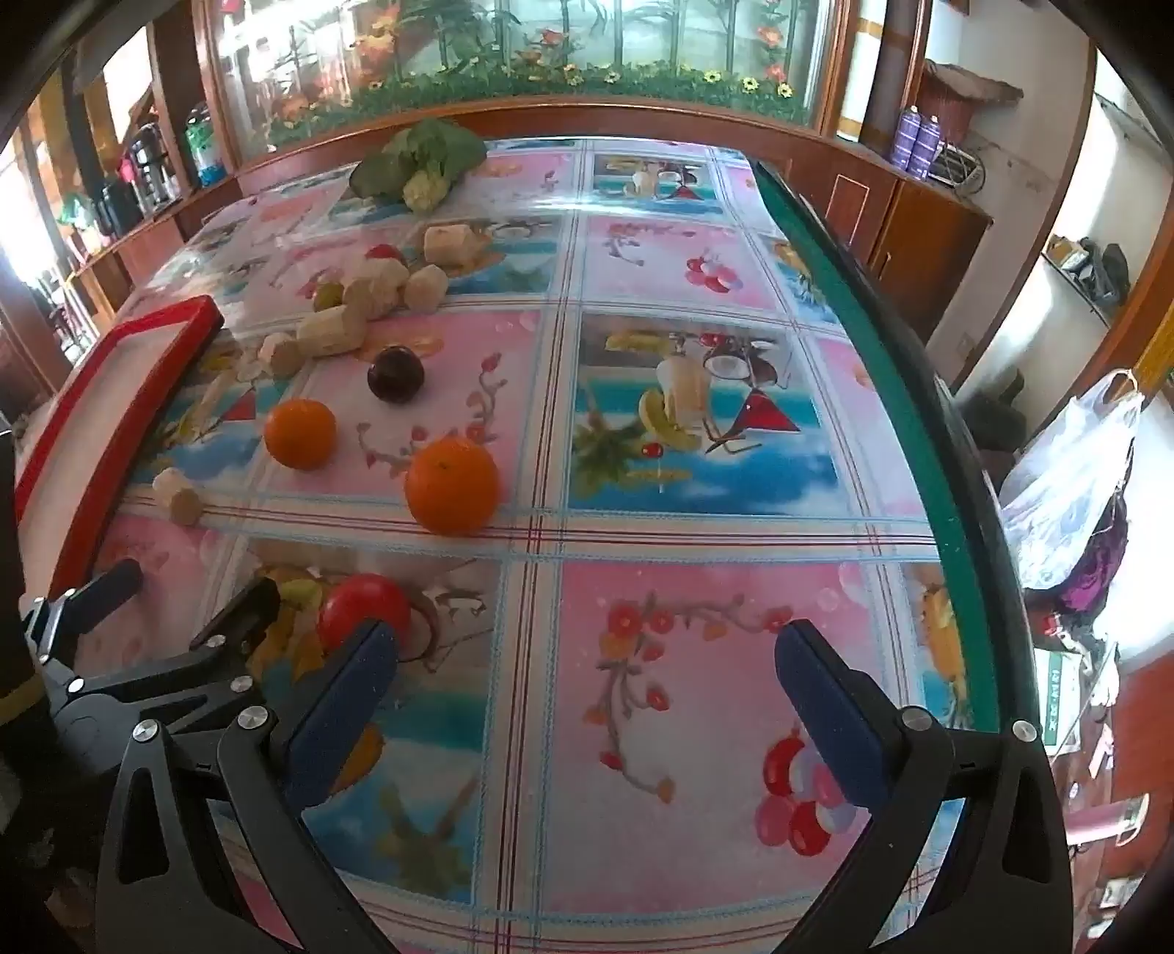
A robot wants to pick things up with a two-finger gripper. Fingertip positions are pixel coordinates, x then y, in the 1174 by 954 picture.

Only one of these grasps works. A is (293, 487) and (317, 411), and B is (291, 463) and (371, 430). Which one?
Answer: A

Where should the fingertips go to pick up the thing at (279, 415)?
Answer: [[252, 462], [372, 422]]

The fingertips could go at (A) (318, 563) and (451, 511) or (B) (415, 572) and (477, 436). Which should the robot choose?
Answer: B

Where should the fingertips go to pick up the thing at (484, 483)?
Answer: [[389, 531], [525, 473]]

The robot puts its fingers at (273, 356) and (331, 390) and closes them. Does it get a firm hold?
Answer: No

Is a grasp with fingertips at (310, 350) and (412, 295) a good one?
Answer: No

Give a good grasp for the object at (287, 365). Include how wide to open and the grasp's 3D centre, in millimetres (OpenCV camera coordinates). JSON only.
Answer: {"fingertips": [[293, 332], [398, 335]], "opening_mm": 85, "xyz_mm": [-142, -91, 225]}

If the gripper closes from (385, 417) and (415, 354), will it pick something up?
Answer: Yes

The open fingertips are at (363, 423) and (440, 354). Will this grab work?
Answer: Yes

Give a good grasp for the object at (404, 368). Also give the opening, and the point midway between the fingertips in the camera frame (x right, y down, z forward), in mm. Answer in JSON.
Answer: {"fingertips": [[362, 385], [443, 385]], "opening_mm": 46, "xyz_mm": [-89, -51, 203]}

